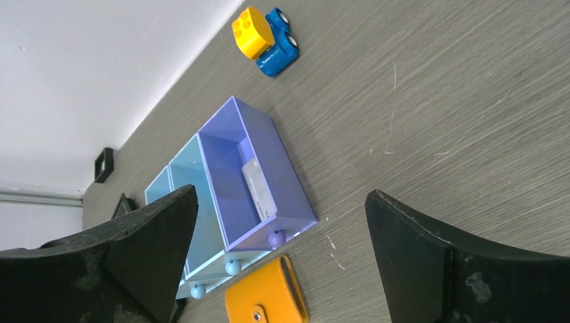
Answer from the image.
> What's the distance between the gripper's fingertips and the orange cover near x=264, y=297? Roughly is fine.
22 cm.
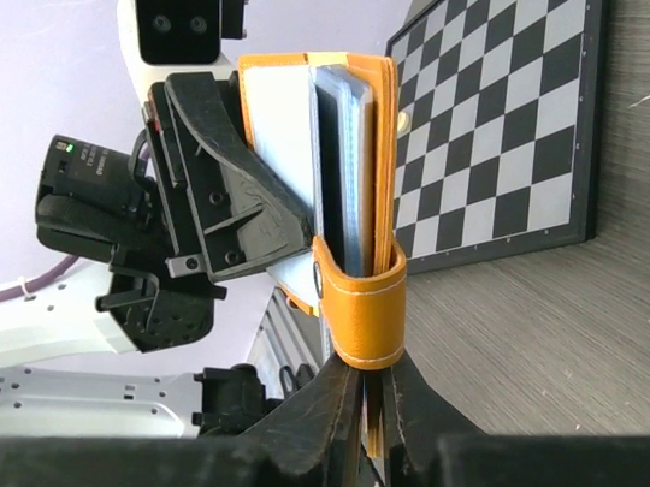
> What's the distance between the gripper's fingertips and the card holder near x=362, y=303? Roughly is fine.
5 cm.
